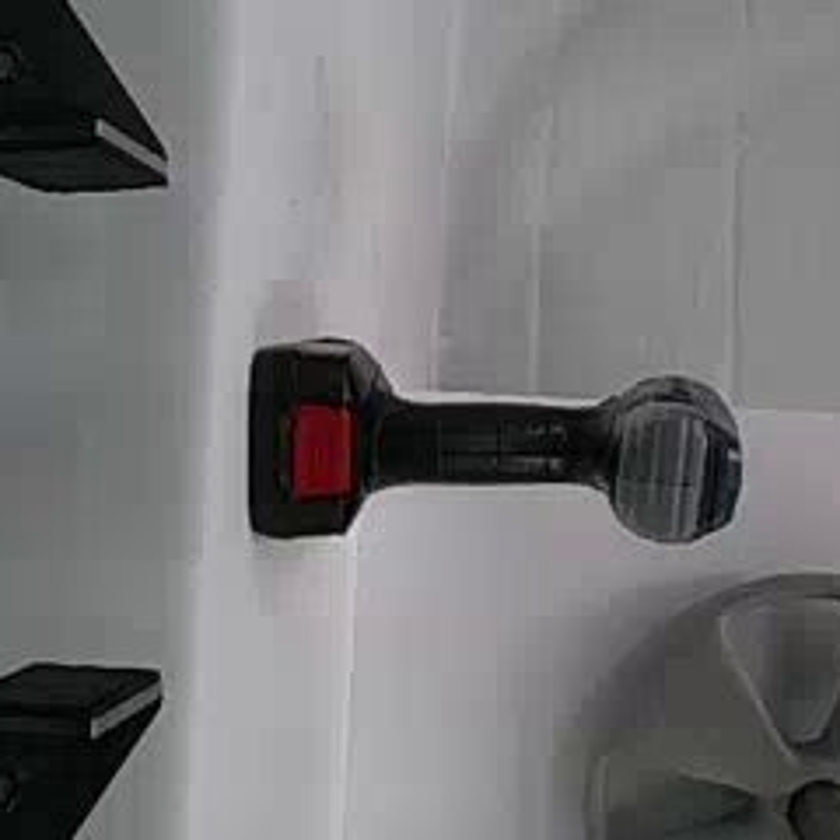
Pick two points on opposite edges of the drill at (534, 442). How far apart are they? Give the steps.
True span ≈ 15.1 cm
Opposite edges: (250, 438), (740, 446)
Span in pixels = √((740 − 250)² + (446 − 438)²) = 490 px
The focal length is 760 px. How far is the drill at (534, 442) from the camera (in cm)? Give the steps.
Depth = focal length × true span ÷ span in pixels = 760 × 15.1 ÷ 490 = 23.4 cm
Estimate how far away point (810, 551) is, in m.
0.503
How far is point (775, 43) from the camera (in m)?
1.127
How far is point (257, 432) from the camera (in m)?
0.238
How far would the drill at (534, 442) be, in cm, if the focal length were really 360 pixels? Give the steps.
Depth = focal length × true span ÷ span in pixels = 360 × 15.1 ÷ 490 = 11.1 cm
